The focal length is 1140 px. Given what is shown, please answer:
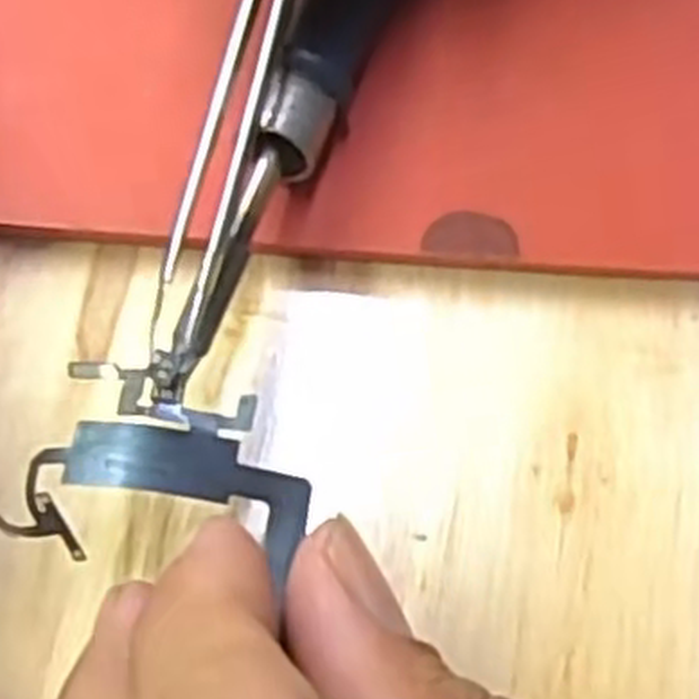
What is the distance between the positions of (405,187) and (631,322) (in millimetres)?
38

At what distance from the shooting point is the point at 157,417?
0.469ft

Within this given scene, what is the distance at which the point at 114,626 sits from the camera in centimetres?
12.9

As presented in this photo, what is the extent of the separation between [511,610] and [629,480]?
0.083ft

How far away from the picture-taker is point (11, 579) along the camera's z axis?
14.9 centimetres

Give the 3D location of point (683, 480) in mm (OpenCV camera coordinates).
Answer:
(46, 19, 162)

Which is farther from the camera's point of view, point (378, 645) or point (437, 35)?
point (437, 35)

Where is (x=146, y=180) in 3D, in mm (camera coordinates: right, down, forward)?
(-30, -24, 167)

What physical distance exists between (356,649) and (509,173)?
8.2cm

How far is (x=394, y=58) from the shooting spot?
179 mm

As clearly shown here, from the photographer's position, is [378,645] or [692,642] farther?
[692,642]

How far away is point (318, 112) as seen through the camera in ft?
0.532

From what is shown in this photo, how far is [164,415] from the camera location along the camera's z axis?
0.469ft

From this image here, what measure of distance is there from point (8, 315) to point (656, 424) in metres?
0.095

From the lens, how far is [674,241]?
16.9 cm

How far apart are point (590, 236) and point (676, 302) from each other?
17mm

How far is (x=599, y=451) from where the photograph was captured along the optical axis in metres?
0.163

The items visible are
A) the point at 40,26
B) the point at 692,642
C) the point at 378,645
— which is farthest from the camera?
the point at 40,26

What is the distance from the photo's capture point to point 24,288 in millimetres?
168

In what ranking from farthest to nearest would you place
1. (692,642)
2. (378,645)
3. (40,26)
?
1. (40,26)
2. (692,642)
3. (378,645)

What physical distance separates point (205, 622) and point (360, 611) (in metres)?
0.023

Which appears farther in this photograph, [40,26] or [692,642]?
[40,26]

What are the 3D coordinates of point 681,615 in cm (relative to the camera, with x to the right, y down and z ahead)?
(4.4, 3.6, 15.4)
